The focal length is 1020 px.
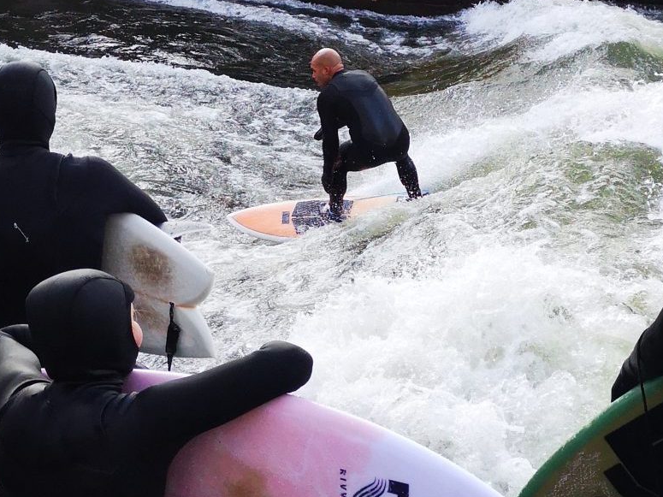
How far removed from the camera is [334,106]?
21.5ft

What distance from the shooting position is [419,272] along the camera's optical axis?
567 centimetres

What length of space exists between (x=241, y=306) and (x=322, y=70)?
163 centimetres

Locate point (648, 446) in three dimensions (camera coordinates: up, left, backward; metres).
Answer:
(-0.49, -0.77, -2.43)

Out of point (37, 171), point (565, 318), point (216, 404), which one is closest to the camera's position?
point (216, 404)

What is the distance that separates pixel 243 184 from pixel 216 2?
6.57m

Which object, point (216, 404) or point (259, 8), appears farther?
point (259, 8)

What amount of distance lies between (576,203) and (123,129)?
14.4 ft

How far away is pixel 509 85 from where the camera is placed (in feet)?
31.1

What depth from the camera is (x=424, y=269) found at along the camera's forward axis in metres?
5.69

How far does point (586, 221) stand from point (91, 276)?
467 centimetres

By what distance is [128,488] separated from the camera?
5.50 ft

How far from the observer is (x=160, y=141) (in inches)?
347

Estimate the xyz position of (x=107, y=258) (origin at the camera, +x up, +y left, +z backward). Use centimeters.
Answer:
(-3, 66, -313)

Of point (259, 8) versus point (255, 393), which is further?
point (259, 8)

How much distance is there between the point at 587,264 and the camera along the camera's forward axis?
5.46 meters

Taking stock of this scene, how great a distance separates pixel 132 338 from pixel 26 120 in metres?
1.26

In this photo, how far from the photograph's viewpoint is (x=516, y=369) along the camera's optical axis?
4.73 m

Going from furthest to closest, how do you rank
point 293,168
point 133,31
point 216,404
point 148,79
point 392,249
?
point 133,31 > point 148,79 > point 293,168 > point 392,249 > point 216,404

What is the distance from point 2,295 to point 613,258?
3.61 meters

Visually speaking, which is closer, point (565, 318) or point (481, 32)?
point (565, 318)

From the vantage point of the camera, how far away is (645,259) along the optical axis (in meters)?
5.53

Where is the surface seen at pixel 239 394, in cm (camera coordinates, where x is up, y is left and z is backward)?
(-24, 15, -172)
